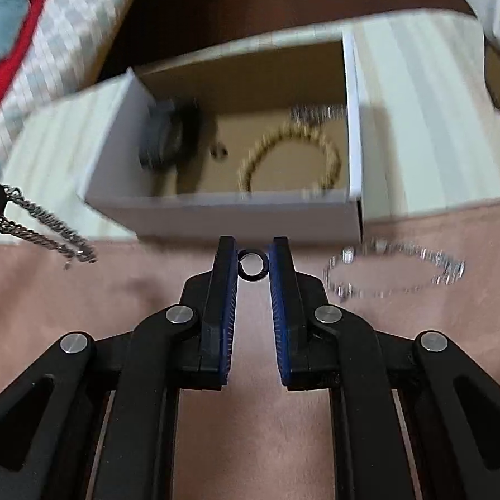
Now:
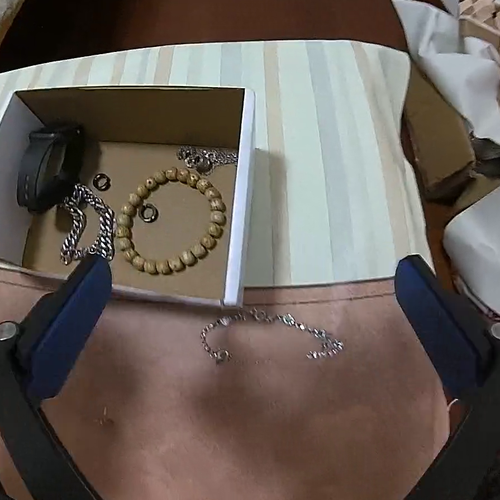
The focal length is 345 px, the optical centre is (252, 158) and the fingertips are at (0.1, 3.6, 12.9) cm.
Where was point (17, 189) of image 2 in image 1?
[139, 154]
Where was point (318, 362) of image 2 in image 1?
[441, 288]
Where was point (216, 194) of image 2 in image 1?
[329, 140]
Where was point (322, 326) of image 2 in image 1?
[442, 249]
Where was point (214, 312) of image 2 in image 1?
[335, 246]
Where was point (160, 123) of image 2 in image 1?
[269, 87]
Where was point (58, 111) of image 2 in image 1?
[174, 90]
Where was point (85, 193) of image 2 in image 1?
[203, 162]
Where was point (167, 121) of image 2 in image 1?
[276, 85]
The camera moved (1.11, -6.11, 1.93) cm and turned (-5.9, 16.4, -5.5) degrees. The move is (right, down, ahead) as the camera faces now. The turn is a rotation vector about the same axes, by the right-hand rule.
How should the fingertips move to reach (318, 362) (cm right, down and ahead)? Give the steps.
In image 1: (441, 288)
Lens distortion: too large to triangulate
Estimated depth: about 18.7 cm
Right of the camera: about 4.1 cm
Down from the camera: about 12.8 cm
From the fingertips = (right, down, depth) - fingertips = (4.1, 12.8, 18.7) - (0.1, 3.6, 12.9) = (4.0, 9.2, 5.8) cm
If I closed now, would that point be between the fingertips? no
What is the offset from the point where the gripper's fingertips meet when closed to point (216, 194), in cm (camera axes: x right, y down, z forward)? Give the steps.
In image 1: (329, 140)
Lens distortion: small
Without the rotation = (329, 140) rotated by (5.9, -16.4, 5.5) degrees = (232, 107)
Parallax in y = 107 - 194 = -87 px
Pixels from centre = 107 - 158 = -51 px
Depth = (focal length * move down - pixels from centre * move ahead) / parallax = (345 * (-6.11) - (-51) * 1.93) / (-87) = (-2107.95 - (-98.43)) / (-87) = -2009.52 / (-87) = 23.1 cm
Right of the camera = (x - centre x) * depth / focal length = (216 - 252) * 23.1 / 345 = -2.4 cm
Down from the camera = (y - centre y) * depth / focal length = (194 - 158) * 23.1 / 345 = 2.4 cm
From the fingertips = (right, down, depth) - fingertips = (-2.4, 2.4, 23.1) - (0.1, 3.6, 12.9) = (-2.5, -1.2, 10.2) cm
If I closed now, would that point be between the fingertips? no
